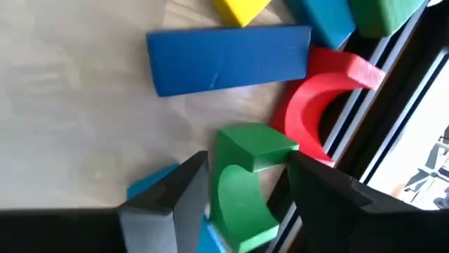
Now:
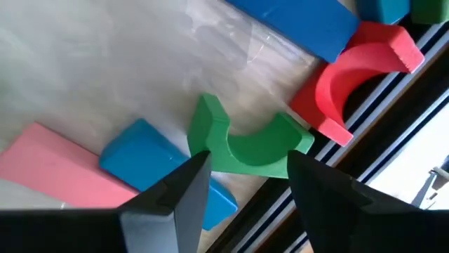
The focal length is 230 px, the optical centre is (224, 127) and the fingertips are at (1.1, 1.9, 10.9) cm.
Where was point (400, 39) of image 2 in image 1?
[355, 66]
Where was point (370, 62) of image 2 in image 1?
[333, 85]
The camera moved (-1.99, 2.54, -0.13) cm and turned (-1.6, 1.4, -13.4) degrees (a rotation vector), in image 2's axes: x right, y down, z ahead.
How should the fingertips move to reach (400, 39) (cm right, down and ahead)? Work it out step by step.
Same point in image 1: (355, 66)
Lens distortion: small
With the camera's turn undone = (355, 66) rotated by (1.6, -1.4, 13.4) degrees = (360, 91)
Shift in y = 91 - 39 = 52 px
Pixels from centre = 91 - 127 = -36 px
Depth = (focal length * move down - pixels from centre * move ahead) / shift = (230 * 2.54 - (-36) * (-0.13)) / 52 = (584.2 - 4.68) / 52 = 579.52 / 52 = 11.1 cm
Right of the camera ≈ 8.7 cm
Down from the camera ≈ -4.3 cm
From the fingertips = (right, down, depth) - fingertips = (8.7, -4.3, 11.1) - (1.1, 1.9, 10.9) = (7.6, -6.2, 0.2) cm
Between the fingers? no
